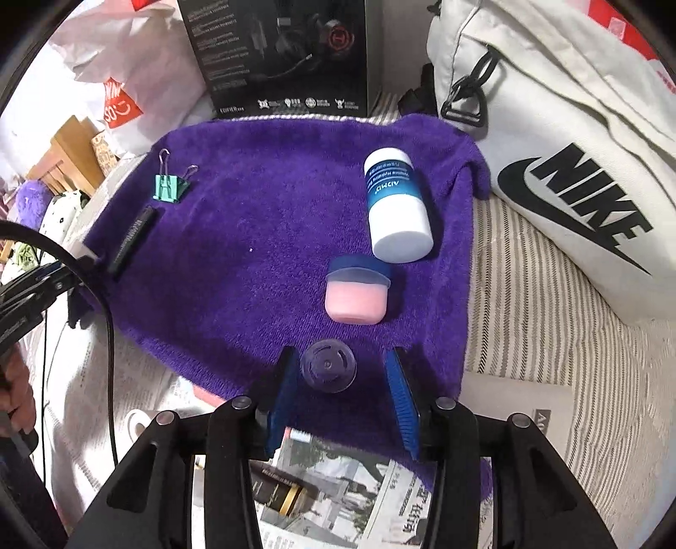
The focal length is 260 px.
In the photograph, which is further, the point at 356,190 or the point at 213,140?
the point at 213,140

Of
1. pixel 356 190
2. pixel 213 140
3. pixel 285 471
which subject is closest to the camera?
pixel 285 471

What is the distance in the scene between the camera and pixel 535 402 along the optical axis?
11.3 centimetres

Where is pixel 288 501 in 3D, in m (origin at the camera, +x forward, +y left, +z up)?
(0.103, 0.030, -0.115)

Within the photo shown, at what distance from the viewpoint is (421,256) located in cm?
15.1

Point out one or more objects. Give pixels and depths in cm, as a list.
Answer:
- white bottle (397,207): 13.7 cm
- newspaper (338,498): 11.0 cm
- pink jar (357,296): 13.5 cm
- purple towel (261,237): 17.7 cm
- small translucent cap (328,366): 12.1 cm

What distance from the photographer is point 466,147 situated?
0.151 meters

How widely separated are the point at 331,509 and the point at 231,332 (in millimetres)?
124

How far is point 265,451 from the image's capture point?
63mm

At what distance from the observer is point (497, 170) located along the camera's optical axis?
155 millimetres

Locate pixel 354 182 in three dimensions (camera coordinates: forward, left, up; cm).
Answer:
(19.2, -0.9, 8.2)

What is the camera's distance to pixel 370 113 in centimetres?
24.6

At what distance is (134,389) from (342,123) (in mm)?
268

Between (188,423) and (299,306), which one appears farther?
(299,306)

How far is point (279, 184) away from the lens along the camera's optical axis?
19.8 centimetres

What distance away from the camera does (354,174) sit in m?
0.195

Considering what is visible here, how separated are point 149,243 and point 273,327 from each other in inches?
6.14

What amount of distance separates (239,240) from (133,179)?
18.0 centimetres
